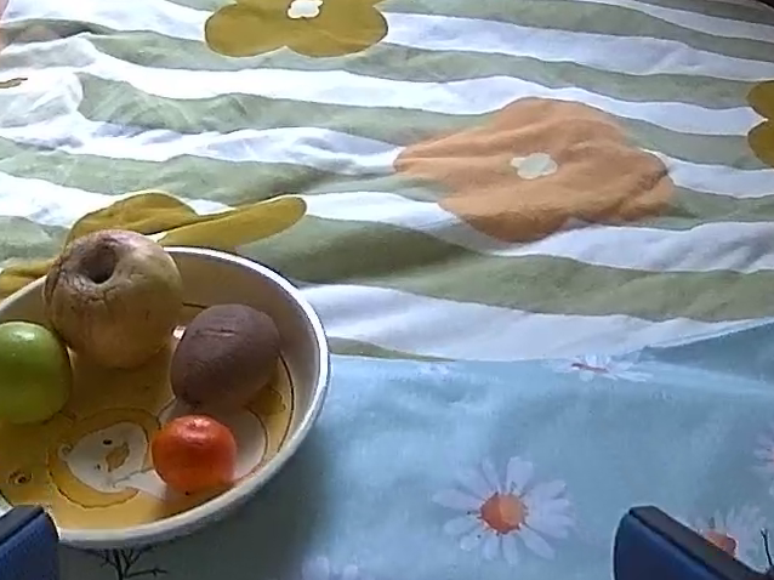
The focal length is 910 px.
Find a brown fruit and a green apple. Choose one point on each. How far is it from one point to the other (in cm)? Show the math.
Brown fruit: at (221, 363), depth ≈ 43.0 cm
Green apple: at (18, 363), depth ≈ 42.3 cm
Offset in the image plane ≈ 10.0 cm
Depth offset = 43.0 - 42.3 = 0.7 cm
Total distance = sqrt(offset in the image plane^2 + depth offset^2) = sqrt(10.0^2 + 0.7^2) = 10.0 cm
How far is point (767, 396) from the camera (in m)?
0.436
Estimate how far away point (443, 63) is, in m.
1.107
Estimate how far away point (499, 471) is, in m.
0.415
